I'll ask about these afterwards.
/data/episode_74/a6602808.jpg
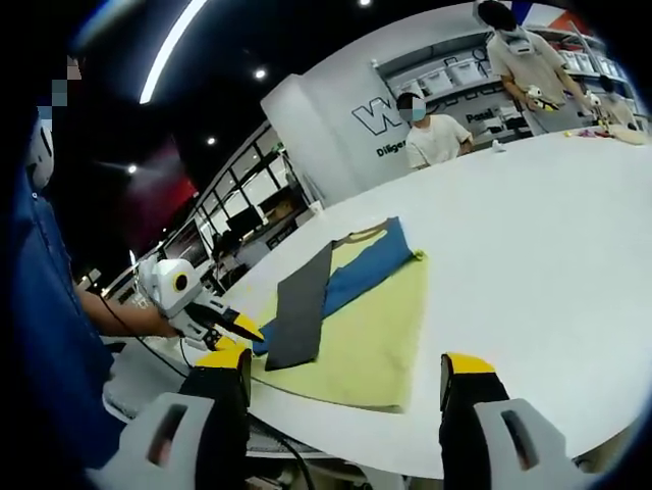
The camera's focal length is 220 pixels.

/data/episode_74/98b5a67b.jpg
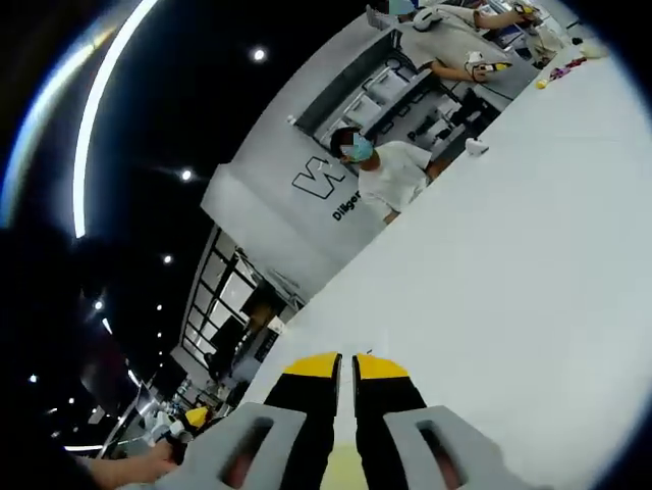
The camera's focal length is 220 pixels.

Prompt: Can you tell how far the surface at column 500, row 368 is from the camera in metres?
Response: Estimated at 0.115m.

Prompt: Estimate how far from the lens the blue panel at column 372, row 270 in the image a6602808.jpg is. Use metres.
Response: The camera is 0.354m from the blue panel at column 372, row 270 in the image a6602808.jpg.

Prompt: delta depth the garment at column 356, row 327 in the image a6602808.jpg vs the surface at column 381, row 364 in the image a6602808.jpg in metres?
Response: Roughly 0.071m farther from the camera.

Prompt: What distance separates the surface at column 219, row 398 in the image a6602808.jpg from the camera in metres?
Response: 0.058m from the camera.

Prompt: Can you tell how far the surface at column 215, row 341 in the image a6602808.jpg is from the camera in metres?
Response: It's about 0.228m away.

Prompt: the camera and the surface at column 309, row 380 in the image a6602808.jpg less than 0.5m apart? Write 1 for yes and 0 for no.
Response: 1

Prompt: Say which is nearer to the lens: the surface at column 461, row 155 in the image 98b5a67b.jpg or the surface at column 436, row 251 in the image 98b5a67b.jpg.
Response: The surface at column 436, row 251 in the image 98b5a67b.jpg, by the look of it.

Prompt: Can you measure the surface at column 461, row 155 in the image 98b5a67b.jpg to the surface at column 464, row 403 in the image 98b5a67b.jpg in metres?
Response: 0.766m

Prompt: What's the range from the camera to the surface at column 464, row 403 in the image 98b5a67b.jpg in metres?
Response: Somewhere near 0.118m.

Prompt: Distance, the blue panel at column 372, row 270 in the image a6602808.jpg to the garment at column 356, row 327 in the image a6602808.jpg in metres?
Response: Roughly 0.119m in a straight line.

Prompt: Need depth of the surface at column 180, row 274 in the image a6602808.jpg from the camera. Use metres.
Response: It's 0.236m away.

